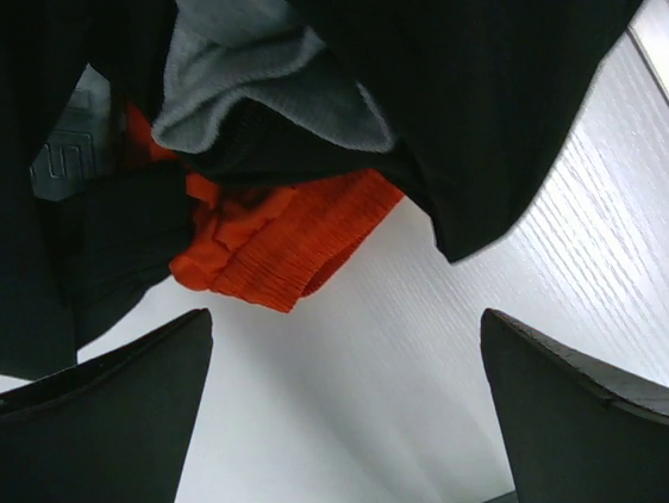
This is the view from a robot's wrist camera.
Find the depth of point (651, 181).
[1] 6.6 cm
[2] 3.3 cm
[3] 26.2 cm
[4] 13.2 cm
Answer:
[3]
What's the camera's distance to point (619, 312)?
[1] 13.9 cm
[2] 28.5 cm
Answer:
[2]
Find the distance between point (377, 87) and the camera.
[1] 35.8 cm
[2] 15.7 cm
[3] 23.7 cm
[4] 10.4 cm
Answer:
[4]
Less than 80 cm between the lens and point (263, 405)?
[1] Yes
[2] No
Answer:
[1]
